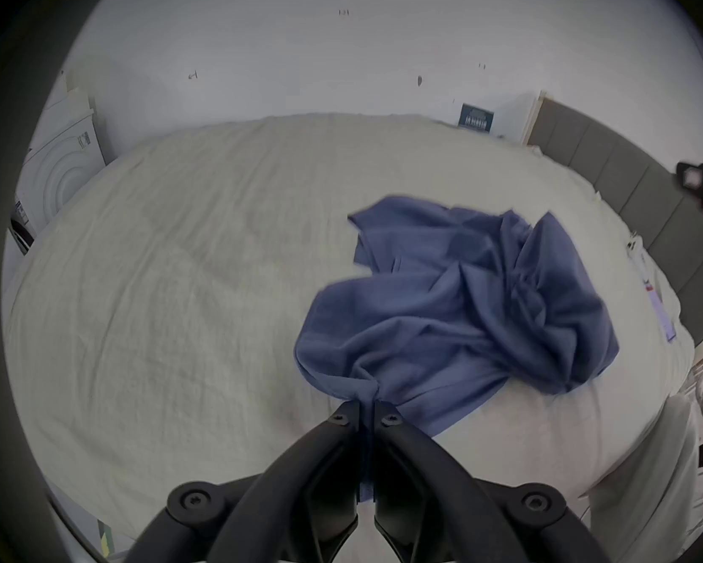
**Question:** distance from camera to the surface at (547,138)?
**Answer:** Estimated at 69 centimeters.

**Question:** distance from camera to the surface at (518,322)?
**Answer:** Estimated at 18 centimeters.

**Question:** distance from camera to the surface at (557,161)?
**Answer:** Estimated at 66 centimeters.

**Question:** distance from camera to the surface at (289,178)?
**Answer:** Estimated at 36 centimeters.

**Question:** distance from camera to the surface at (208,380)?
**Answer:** Estimated at 16 centimeters.

